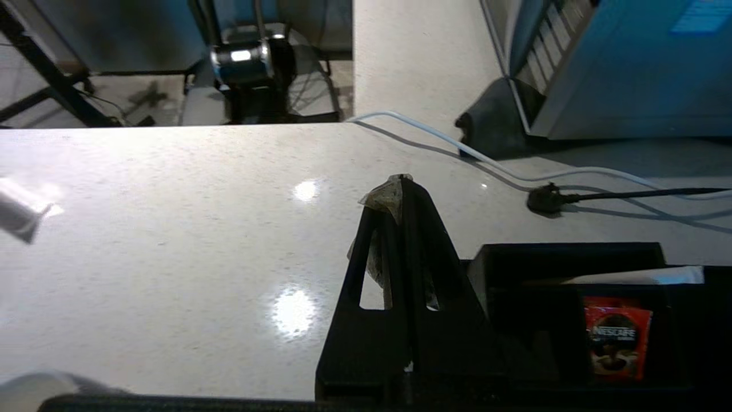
Prompt: Which one is more in the foreground, the red packet at (617, 338) or the surface at (449, 18)? Return JSON.
Response: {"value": "red packet at (617, 338)"}

Prompt: Is the black tray at (571, 257) nearer than 0.6 meters to the camera or not? Return JSON.
Response: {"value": true}

Prompt: The surface at (386, 94) is how far from the camera, in metres? Return JSON.
Response: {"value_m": 0.563}

Prompt: Estimate the real-world distance between the surface at (533, 30) and the black tray at (571, 257). (in metres) Return JSON.
Response: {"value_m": 0.280}

Prompt: Camera distance of the surface at (533, 30), in metres? Return JSON.
Response: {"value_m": 0.437}

Prompt: What's nearer the camera in this picture, the surface at (692, 97) or the surface at (55, 78)? Return JSON.
Response: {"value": "surface at (692, 97)"}

